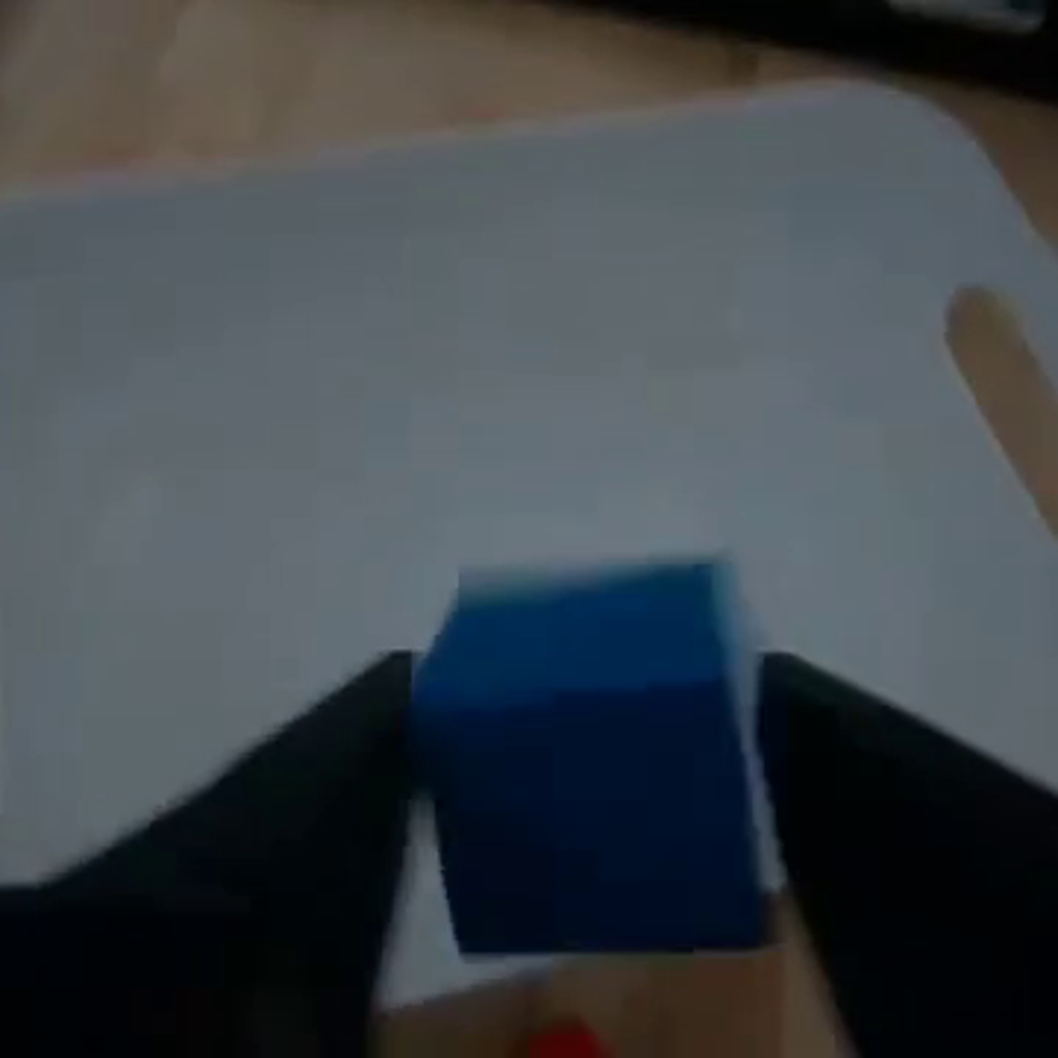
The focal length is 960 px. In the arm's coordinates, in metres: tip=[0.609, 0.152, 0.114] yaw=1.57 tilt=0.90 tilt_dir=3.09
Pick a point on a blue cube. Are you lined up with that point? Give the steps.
Blue cube: pixel (589, 756)
Spot straight below the gripper: (600, 704)
Offset right in the image ~ -0.004 m
Offset up in the image ~ -0.012 m
Image right, in the arm's axes = (cos(yaw), sin(yaw)) = (cos(1.57), sin(1.57)) = (0.001, 1.000)
Image up, in the arm's axes = (-sin(yaw), cos(yaw)) = (-1.000, 0.001)
Move = offset right * image right + offset up * image up = -0.004 * (0.001, 1.000) + (-0.012) * (-1.000, 0.001) = (0.012, -0.004) m
Target = tip + move = (0.609, 0.152) + (0.012, -0.004) = (0.621, 0.148) m
Length of the move = sqrt(0.012**2 + (-0.004)**2) = 0.013 m
Lined up (within 0.02 m)? 0.013 < 0.02, so yes
